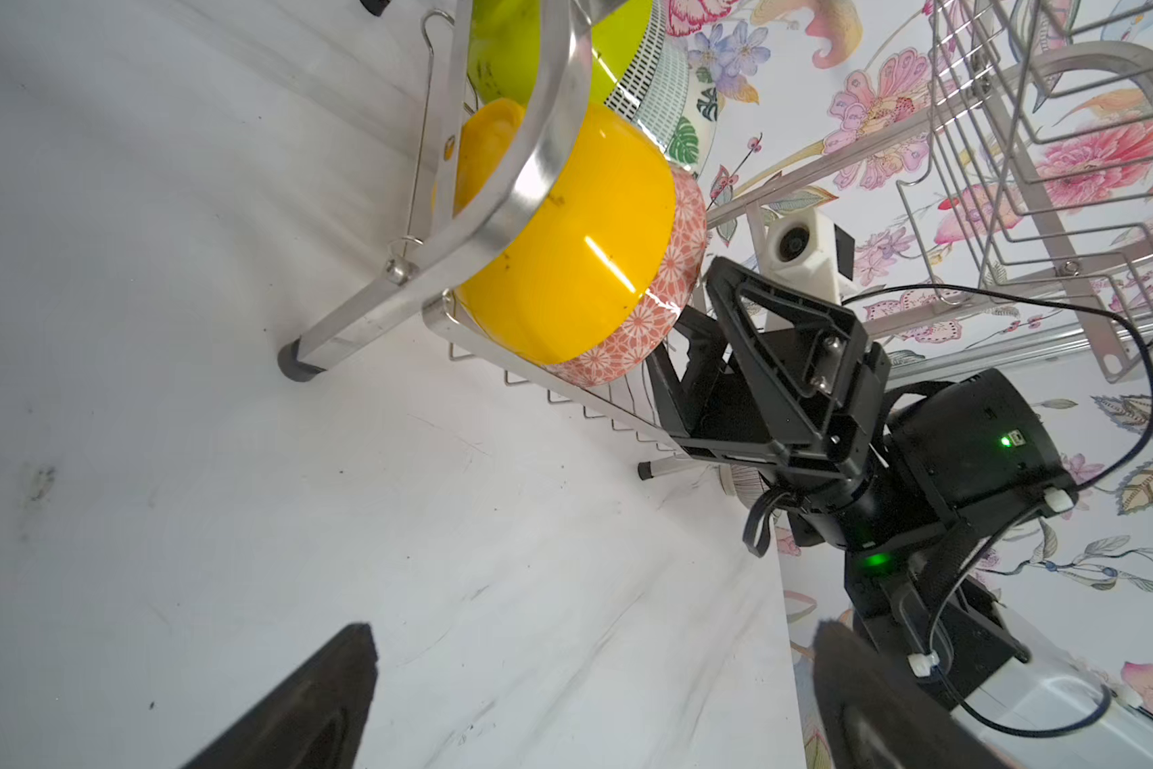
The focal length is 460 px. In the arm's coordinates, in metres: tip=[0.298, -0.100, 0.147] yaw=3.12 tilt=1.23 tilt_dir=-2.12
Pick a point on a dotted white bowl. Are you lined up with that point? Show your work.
Dotted white bowl: pixel (637, 72)
Going straight down, the gripper lands at: (271, 655)
Offset right in the image ~ 0.037 m
Offset up in the image ~ 0.247 m
Image right, in the arm's axes = (cos(yaw), sin(yaw)) = (cos(3.12), sin(3.12)) = (-1.000, 0.022)
Image up, in the arm's axes = (-sin(yaw), cos(yaw)) = (-0.022, -1.000)
Move = offset right * image right + offset up * image up = 0.037 * (-1.000, 0.022) + 0.247 * (-0.022, -1.000) = (-0.042, -0.246) m
New position = tip + move = (0.298, -0.100) + (-0.042, -0.246) = (0.256, -0.346) m
Distance to move = sqrt((-0.042)**2 + (-0.246)**2) = 0.250 m
Lined up (within 0.02 m)? 0.250 >= 0.02, so no
